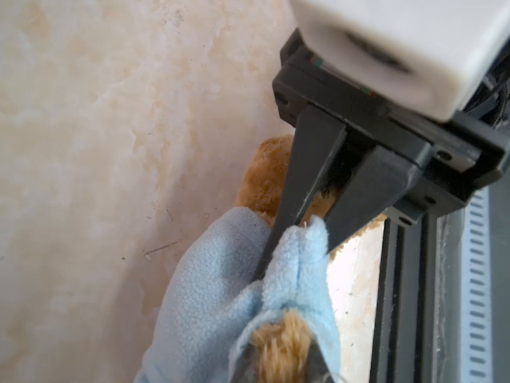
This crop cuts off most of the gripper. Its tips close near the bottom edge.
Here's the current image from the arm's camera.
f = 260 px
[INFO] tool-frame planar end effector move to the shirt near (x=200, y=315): left 1.3 inches, up 0.0 inches
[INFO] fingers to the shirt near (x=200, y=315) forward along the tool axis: 0.8 inches
